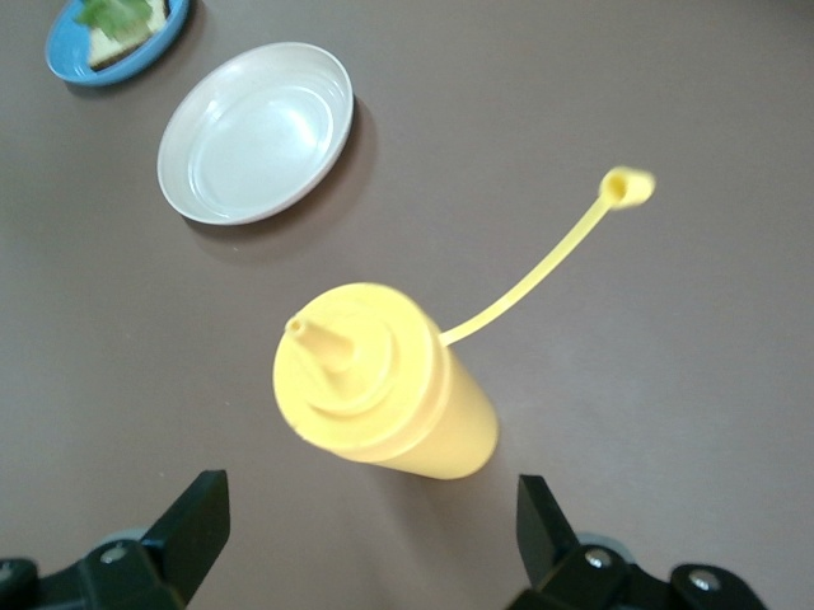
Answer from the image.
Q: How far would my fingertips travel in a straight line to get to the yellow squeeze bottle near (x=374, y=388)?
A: about 0.035 metres
